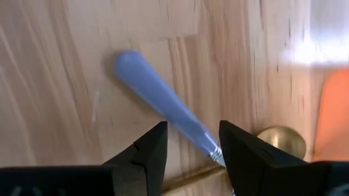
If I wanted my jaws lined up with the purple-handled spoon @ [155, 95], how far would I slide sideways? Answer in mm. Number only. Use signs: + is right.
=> -25
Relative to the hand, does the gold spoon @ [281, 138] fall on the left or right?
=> right
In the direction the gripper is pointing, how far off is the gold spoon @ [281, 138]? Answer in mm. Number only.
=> 31
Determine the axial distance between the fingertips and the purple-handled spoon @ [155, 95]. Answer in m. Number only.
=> 0.010
